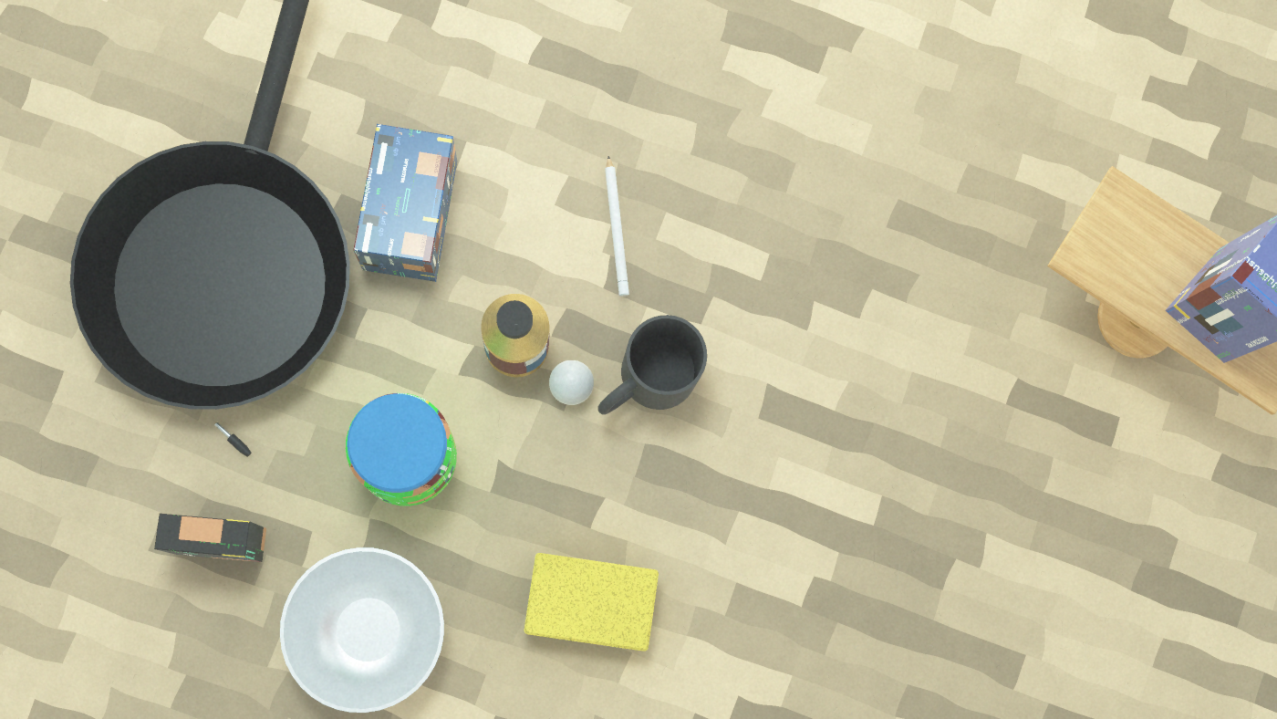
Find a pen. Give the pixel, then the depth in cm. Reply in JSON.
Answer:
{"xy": [617, 229], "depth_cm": 142.8}

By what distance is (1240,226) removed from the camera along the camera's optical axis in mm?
1476

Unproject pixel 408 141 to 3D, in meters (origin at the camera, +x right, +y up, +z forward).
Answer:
(-0.201, 0.189, 1.363)

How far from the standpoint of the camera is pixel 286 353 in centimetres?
139.5

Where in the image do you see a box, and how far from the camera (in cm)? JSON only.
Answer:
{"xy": [210, 537], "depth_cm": 128.6}

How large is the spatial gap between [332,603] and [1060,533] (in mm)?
651

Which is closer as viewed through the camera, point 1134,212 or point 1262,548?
point 1134,212

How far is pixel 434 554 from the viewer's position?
1375mm

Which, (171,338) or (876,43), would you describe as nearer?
(171,338)

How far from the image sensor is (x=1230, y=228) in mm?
1475

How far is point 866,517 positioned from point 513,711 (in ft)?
1.168

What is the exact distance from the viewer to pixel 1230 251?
1.275 meters

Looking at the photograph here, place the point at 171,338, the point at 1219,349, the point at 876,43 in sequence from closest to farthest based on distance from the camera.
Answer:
the point at 1219,349 < the point at 171,338 < the point at 876,43

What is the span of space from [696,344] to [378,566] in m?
0.335

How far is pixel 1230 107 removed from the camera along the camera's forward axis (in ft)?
4.910

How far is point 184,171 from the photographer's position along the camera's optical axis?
1400mm

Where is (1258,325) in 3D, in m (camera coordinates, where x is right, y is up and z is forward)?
(0.484, 0.027, 1.223)

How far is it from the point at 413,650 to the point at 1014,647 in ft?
1.739

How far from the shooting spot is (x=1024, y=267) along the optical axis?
145.5 centimetres
